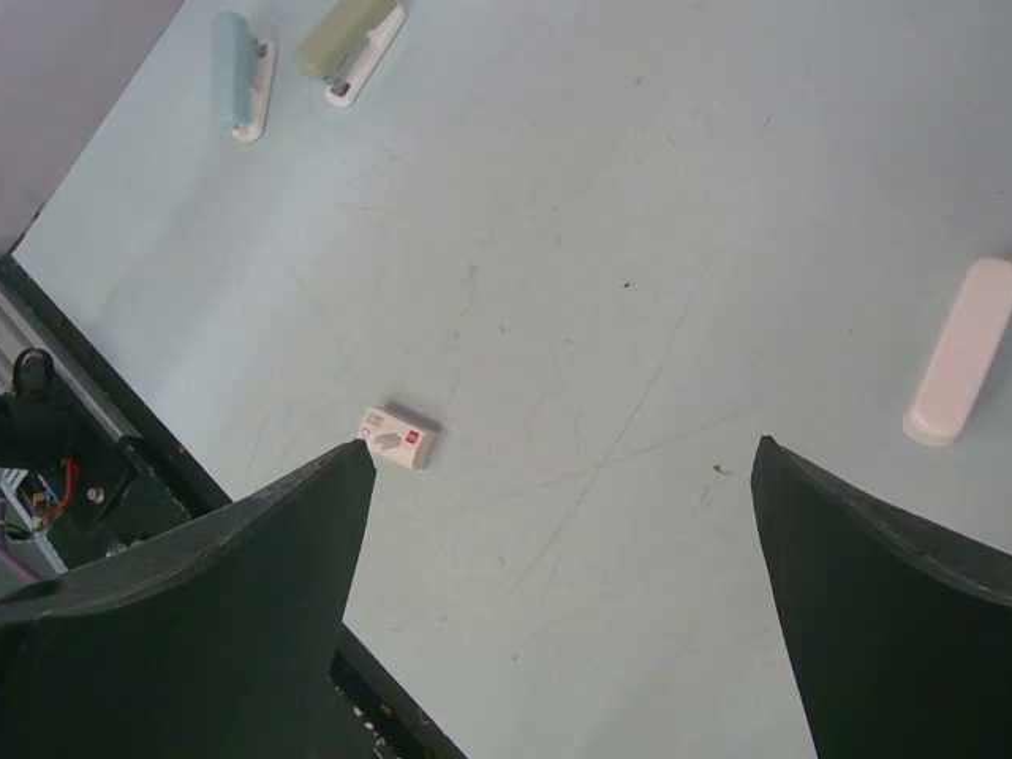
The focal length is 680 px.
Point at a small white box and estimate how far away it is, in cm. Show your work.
Position in the image: (396, 438)
Endpoints: (362, 424), (429, 454)
Span in the image = sqrt((429 - 362)^2 + (454 - 424)^2) = 73 px
Actual span ≈ 5.6 cm
Depth = focal length * actual span / span in the image = 680 * 5.6 / 73 = 52.2 cm
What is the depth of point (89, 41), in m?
0.740
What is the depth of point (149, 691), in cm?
6.9
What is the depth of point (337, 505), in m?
0.125
